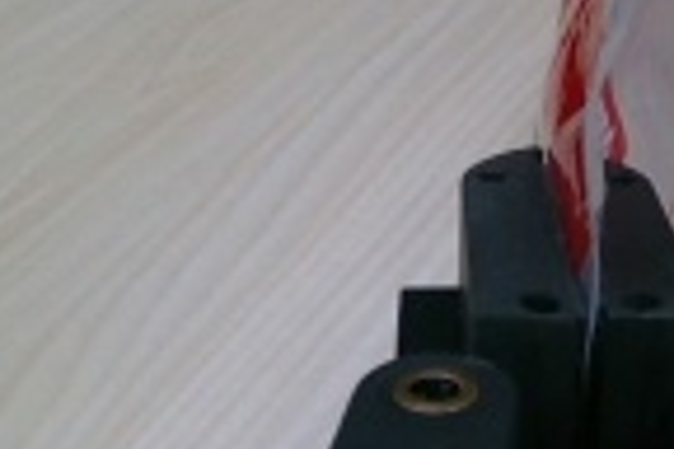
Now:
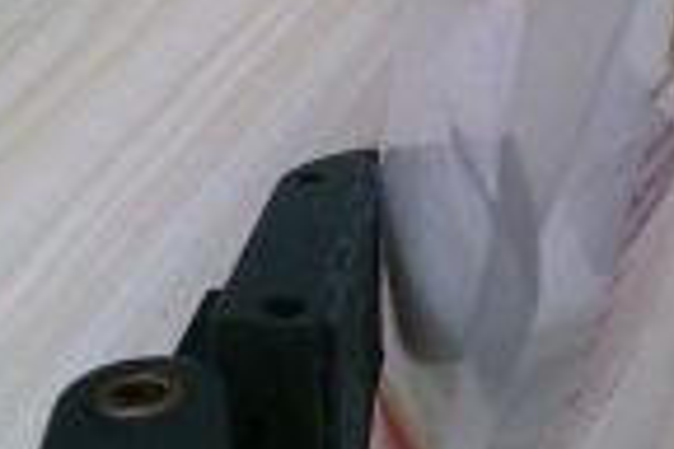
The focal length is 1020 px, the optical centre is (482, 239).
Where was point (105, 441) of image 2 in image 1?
on the gripper
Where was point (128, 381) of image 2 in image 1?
on the gripper
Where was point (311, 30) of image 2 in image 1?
hidden
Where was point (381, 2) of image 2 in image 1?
out of view
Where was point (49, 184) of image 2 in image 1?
out of view
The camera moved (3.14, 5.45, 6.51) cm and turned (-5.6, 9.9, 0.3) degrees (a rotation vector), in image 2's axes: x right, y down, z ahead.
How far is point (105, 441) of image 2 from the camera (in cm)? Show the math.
Same point in image 1: it moves with the camera, so can't triangulate
Depth by eye ≈ 6.9 cm
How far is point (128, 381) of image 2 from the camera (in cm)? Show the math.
Same point in image 1: it moves with the camera, so can't triangulate
Depth by eye ≈ 7.5 cm
